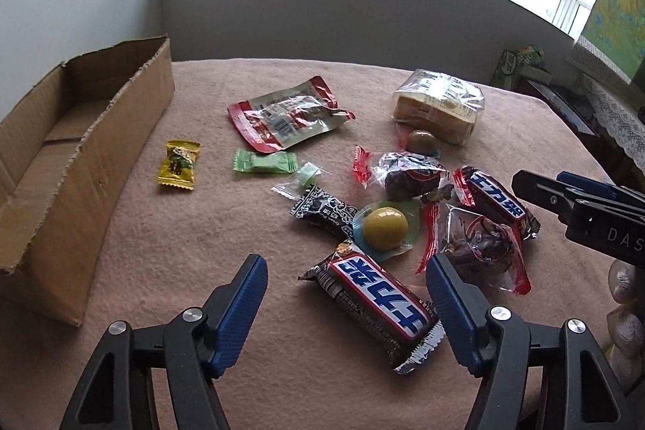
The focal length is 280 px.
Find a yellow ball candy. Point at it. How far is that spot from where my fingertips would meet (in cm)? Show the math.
Where the fingertips would meet: pixel (347, 257), depth ≈ 13.1 cm
Yellow ball candy: pixel (385, 228), depth ≈ 16.0 cm
Forward = object depth − fingertip depth = 16.0 − 13.1 = 2.9 cm
Right of the fingertips ≈ 2.1 cm
Down from the fingertips ≈ -1.0 cm
Straight-line distance = √(forward² + right² + down²) = √(2.9² + 2.1² + (-1.0)²) = 3.7 cm
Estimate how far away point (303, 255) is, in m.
0.154
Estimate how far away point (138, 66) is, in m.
0.217
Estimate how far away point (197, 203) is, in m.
0.162
